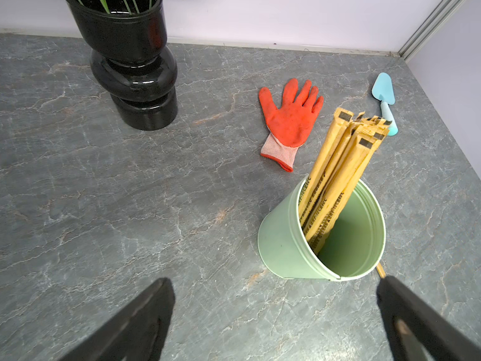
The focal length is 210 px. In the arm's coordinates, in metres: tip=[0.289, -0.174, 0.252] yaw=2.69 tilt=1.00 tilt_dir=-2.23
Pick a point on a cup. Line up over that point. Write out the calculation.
Cup: pixel (288, 241)
Spot straight below the gripper: (220, 291)
Gap right in the image: about 0.051 m
Gap up in the image: about 0.041 m
Image right, in the arm's axes = (cos(yaw), sin(yaw)) = (cos(2.69), sin(2.69)) = (-0.900, 0.436)
Image up, in the arm's axes = (-sin(yaw), cos(yaw)) = (-0.436, -0.900)
Move = gap right * image right + gap up * image up = 0.051 * (-0.900, 0.436) + 0.041 * (-0.436, -0.900) = (-0.064, -0.015) m
Goal = tip + move = (0.289, -0.174) + (-0.064, -0.015) = (0.225, -0.189) m
Length of the move = sqrt((-0.064)^2 + (-0.015)^2) = 0.066 m
Lined up to begin with (within 0.02 m)? 0.066 >= 0.02, so no
